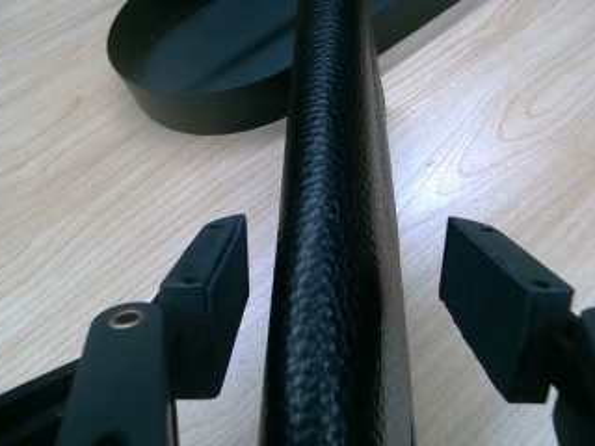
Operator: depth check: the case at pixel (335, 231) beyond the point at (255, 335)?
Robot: no
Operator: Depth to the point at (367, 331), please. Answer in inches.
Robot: The point at (367, 331) lies at roughly 2.8 inches from the camera.
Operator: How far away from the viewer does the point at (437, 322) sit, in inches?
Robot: From where the picture was taken, the point at (437, 322) is about 6.2 inches away.
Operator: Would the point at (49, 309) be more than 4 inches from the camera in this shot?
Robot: yes
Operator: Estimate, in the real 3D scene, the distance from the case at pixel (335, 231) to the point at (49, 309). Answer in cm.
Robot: From the case at pixel (335, 231) to the point at (49, 309) it is 17.6 centimetres.
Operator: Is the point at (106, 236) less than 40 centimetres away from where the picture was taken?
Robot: yes
